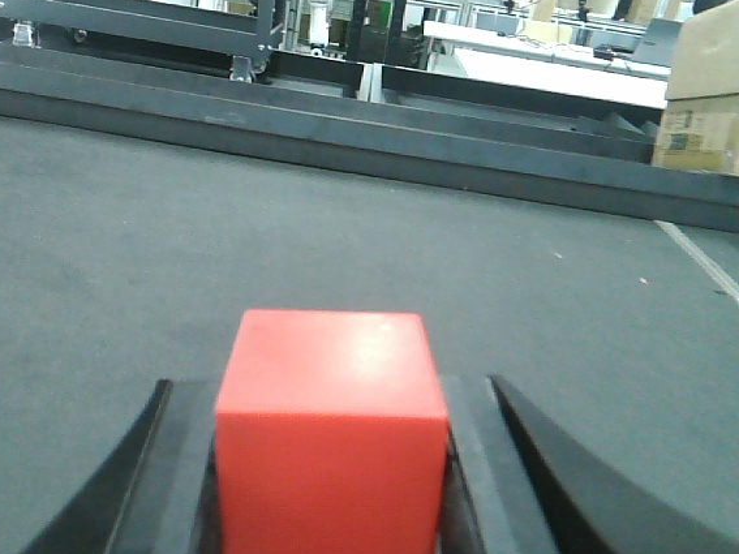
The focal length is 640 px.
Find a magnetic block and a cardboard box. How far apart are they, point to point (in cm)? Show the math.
Magnetic block: at (333, 437), depth ≈ 9.2 cm
Cardboard box: at (703, 104), depth ≈ 99.3 cm
Offset in the image plane ≈ 63.0 cm
Depth offset = 99.3 − 9.2 = 90.1 cm
Straight-line distance = √(offset in the image plane² + depth offset²) = √(63.0² + 90.1²) = 109.9 cm
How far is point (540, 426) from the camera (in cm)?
9.4
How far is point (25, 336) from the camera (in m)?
0.511
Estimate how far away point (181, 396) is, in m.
0.102
